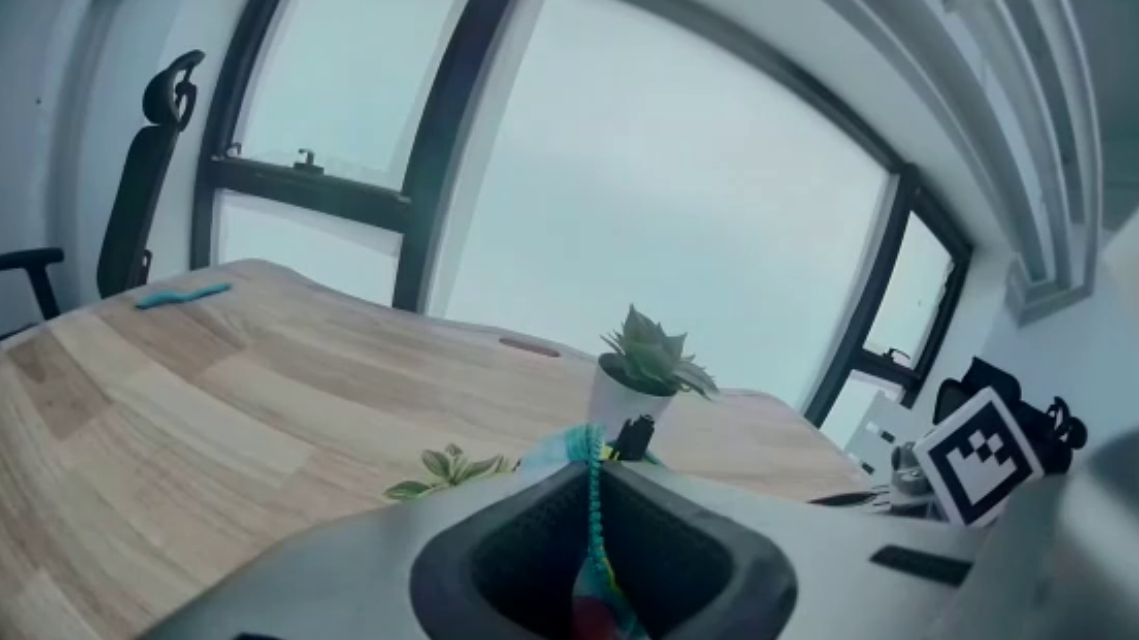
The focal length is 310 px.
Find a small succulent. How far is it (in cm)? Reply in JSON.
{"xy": [651, 364], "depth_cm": 35.2}
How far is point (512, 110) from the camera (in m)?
0.794
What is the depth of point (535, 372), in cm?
51.0
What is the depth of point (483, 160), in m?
0.822
